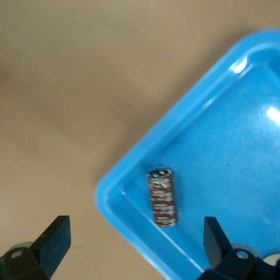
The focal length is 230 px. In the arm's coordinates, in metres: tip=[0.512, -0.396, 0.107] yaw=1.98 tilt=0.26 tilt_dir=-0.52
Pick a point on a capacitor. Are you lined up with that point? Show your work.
Capacitor: pixel (162, 196)
Where the gripper would land: (158, 181)
Gap right in the picture ≈ 0.005 m
Gap up in the picture ≈ -0.017 m
Picture right, in the arm's axes = (cos(yaw), sin(yaw)) = (cos(1.98), sin(1.98)) = (-0.398, 0.917)
Picture up, in the arm's axes = (-sin(yaw), cos(yaw)) = (-0.917, -0.398)
Move = gap right × picture right + gap up × picture up = 0.005 × (-0.398, 0.917) + (-0.017) × (-0.917, -0.398) = (0.014, 0.011) m
Goal = tip + move = (0.512, -0.396) + (0.014, 0.011) = (0.526, -0.385) m
Distance to move = √(0.014² + 0.011²) = 0.018 m
Lined up (within 0.02 m)? 0.018 < 0.02, so yes
